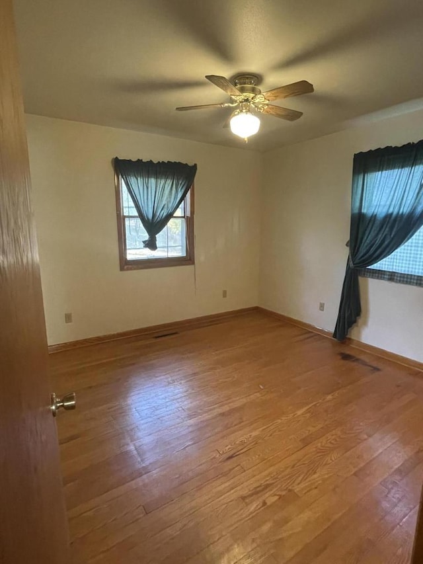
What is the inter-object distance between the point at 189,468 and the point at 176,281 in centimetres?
256

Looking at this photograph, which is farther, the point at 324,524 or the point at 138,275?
the point at 138,275

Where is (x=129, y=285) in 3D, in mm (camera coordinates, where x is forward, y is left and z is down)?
(3711, 1024, 41)

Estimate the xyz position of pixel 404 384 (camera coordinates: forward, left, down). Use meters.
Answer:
(2.67, -1.72, 0.92)

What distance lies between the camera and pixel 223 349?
340cm

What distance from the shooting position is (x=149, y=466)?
5.80 feet

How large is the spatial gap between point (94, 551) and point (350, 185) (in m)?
3.70

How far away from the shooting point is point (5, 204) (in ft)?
1.76

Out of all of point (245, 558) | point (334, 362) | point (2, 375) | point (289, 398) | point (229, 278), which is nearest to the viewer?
point (2, 375)

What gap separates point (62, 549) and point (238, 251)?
393cm

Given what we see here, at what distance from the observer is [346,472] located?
1730 mm

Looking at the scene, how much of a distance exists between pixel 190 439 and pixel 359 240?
2633 millimetres

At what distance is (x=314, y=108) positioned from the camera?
273 cm

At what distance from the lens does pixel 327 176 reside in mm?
3594

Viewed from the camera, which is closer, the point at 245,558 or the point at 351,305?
the point at 245,558

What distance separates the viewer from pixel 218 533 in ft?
4.58

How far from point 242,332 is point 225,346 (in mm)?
521

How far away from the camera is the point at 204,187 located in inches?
158

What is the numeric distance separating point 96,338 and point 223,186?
8.59 ft

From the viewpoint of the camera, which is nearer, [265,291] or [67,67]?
[67,67]

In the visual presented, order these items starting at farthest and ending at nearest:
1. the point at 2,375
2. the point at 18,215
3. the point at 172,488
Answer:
the point at 172,488, the point at 18,215, the point at 2,375

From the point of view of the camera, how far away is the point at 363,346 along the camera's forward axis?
11.1ft

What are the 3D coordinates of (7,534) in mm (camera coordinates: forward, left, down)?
(441, 302, 373)
